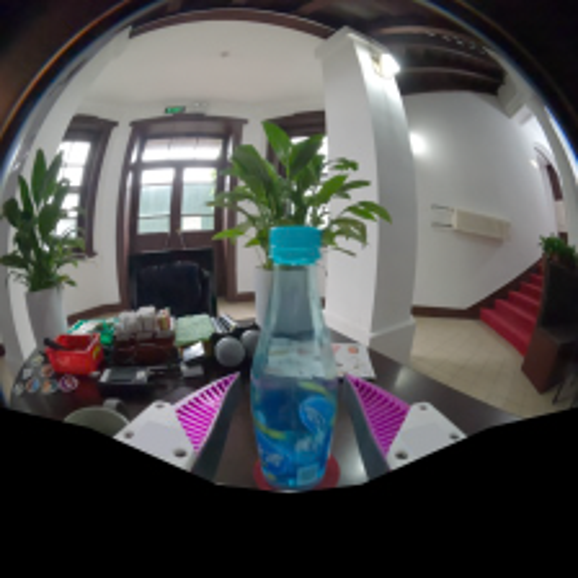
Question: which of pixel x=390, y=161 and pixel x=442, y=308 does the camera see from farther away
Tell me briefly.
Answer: pixel x=442, y=308

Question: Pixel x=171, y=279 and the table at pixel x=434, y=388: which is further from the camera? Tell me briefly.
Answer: Pixel x=171, y=279 is further away.

